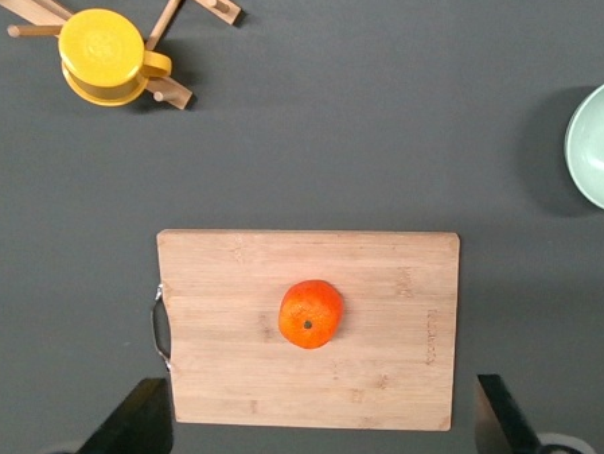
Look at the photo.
remaining TCP advance to the orange in mm? No need to be exact. Answer: 357 mm
how far is the orange off the gripper centerline, left or right in mm? No need to be exact. Answer: 34 mm to the left
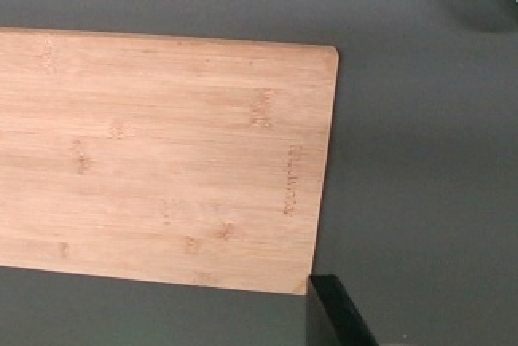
remaining TCP advance to the board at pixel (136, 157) in mm? No need to be exact. Answer: 378 mm
